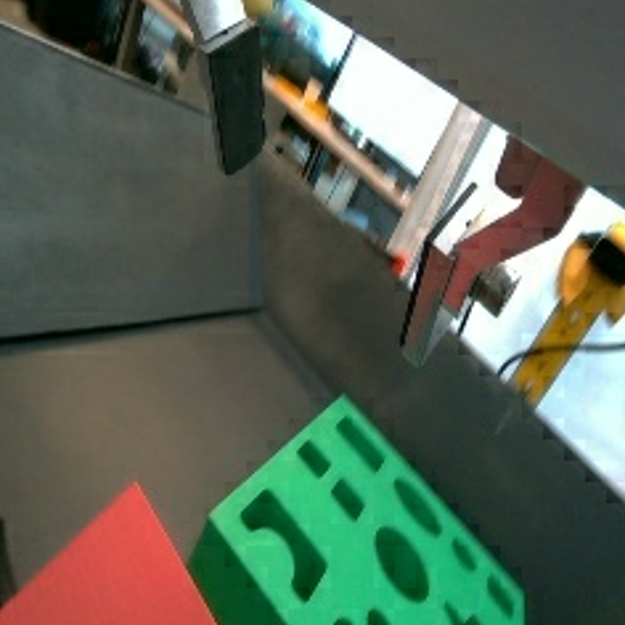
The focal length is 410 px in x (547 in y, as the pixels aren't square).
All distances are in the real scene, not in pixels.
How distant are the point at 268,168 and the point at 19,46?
33.6 cm

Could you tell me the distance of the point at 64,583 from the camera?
0.156m

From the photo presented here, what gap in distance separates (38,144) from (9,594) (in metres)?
0.306

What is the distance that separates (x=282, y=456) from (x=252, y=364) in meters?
0.177

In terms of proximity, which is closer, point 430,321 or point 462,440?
point 430,321

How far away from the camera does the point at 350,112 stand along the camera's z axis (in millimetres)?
2297

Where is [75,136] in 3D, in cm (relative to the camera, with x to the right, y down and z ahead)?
(-23.2, -13.0, 39.6)

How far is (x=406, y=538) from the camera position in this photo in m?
0.364

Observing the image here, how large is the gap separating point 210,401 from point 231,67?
32.0 cm

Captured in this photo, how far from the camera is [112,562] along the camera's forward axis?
0.528ft

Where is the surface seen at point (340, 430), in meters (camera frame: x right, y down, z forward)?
(0.029, 0.094, 0.443)

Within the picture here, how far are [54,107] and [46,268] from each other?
120mm

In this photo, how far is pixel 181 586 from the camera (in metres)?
0.159

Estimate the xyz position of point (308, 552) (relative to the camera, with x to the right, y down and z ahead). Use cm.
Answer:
(-0.3, 13.2, 30.2)

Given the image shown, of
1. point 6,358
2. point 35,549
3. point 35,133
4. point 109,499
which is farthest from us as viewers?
point 35,133

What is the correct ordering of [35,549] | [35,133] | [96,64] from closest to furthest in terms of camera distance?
[35,549], [35,133], [96,64]

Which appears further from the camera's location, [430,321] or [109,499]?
[109,499]

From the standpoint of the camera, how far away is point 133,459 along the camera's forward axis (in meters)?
0.326

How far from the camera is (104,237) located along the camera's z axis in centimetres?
40.8

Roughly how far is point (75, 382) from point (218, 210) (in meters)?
0.269

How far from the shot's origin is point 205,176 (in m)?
0.541

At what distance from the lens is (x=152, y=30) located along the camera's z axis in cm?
317.9
